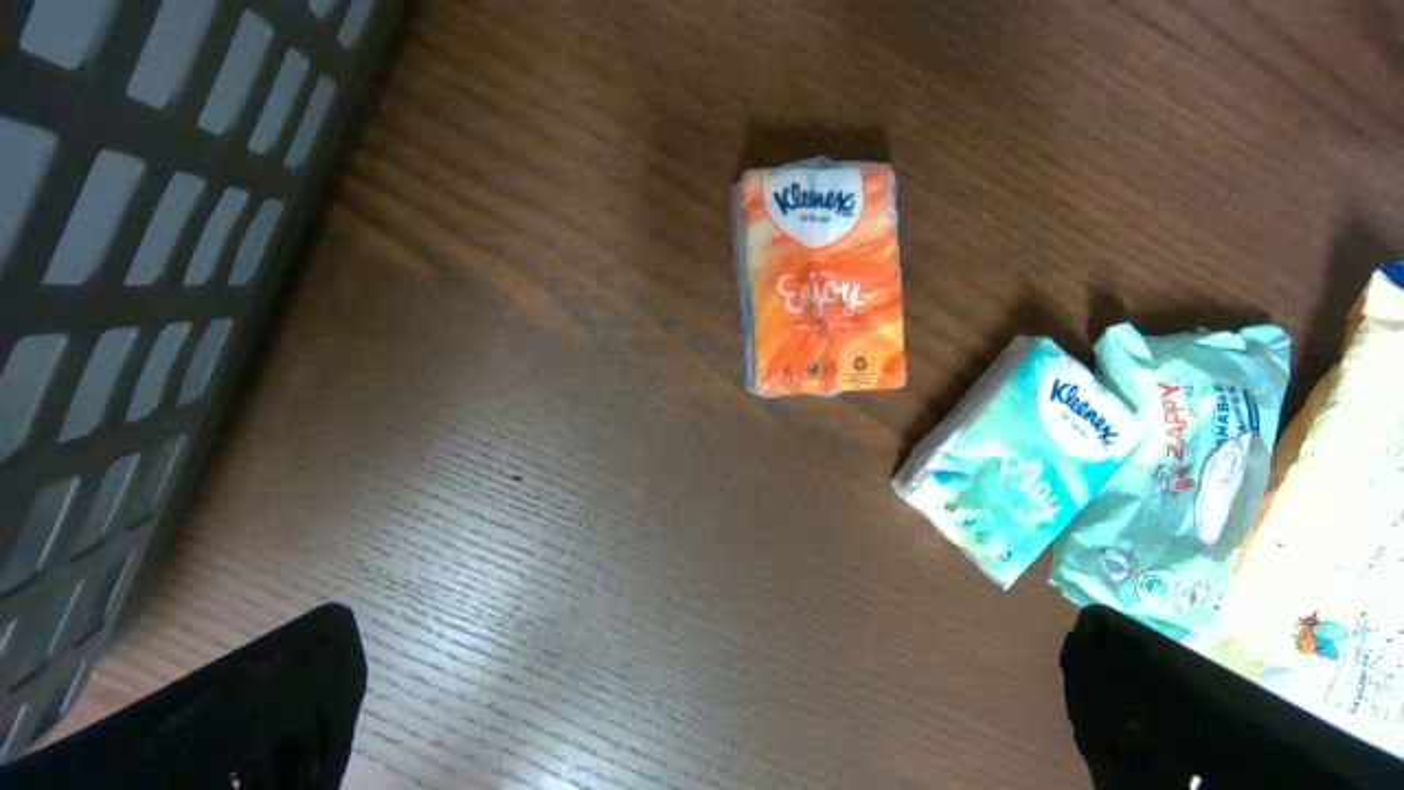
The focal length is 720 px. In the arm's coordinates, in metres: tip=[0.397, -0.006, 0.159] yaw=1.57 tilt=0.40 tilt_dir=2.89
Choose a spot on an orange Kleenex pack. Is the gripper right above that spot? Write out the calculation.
Orange Kleenex pack: at (817, 205)
Spot straight below the gripper: (654, 458)
Gap right in the image ≈ 0.050 m
Gap up in the image ≈ 0.087 m
Image right, in the arm's axes = (cos(yaw), sin(yaw)) = (cos(1.57), sin(1.57)) = (0.001, 1.000)
Image up, in the arm's axes = (-sin(yaw), cos(yaw)) = (-1.000, 0.001)
Move = gap right × image right + gap up × image up = 0.050 × (0.001, 1.000) + 0.087 × (-1.000, 0.001) = (-0.087, 0.050) m
Goal = tip + move = (0.397, -0.006) + (-0.087, 0.050) = (0.310, 0.044) m
Distance to move = √((-0.087)² + 0.050²) = 0.100 m
Lined up (within 0.02 m)? 0.100 ≥ 0.02, so no
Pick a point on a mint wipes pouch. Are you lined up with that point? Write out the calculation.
Mint wipes pouch: at (1036, 437)
Spot straight below the gripper: (654, 458)
Gap right in the image ≈ 0.125 m
Gap up in the image ≈ 0.012 m
Image right, in the arm's axes = (cos(yaw), sin(yaw)) = (cos(1.57), sin(1.57)) = (0.001, 1.000)
Image up, in the arm's axes = (-sin(yaw), cos(yaw)) = (-1.000, 0.001)
Move = gap right × image right + gap up × image up = 0.125 × (0.001, 1.000) + 0.012 × (-1.000, 0.001) = (-0.012, 0.125) m
Goal = tip + move = (0.397, -0.006) + (-0.012, 0.125) = (0.385, 0.119) m
Distance to move = √((-0.012)² + 0.125²) = 0.126 m
Lined up (within 0.02 m)? 0.126 ≥ 0.02, so no
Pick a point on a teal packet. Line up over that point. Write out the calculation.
Teal packet: at (1152, 540)
Spot straight below the gripper: (654, 458)
Gap right in the image ≈ 0.170 m
Gap up in the image ≈ -0.024 m
Image right, in the arm's axes = (cos(yaw), sin(yaw)) = (cos(1.57), sin(1.57)) = (0.001, 1.000)
Image up, in the arm's axes = (-sin(yaw), cos(yaw)) = (-1.000, 0.001)
Move = gap right × image right + gap up × image up = 0.170 × (0.001, 1.000) + (-0.024) × (-1.000, 0.001) = (0.024, 0.170) m
Goal = tip + move = (0.397, -0.006) + (0.024, 0.170) = (0.421, 0.164) m
Distance to move = √(0.024² + 0.170²) = 0.172 m
Lined up to begin with (within 0.02 m)? 0.172 ≥ 0.02, so no
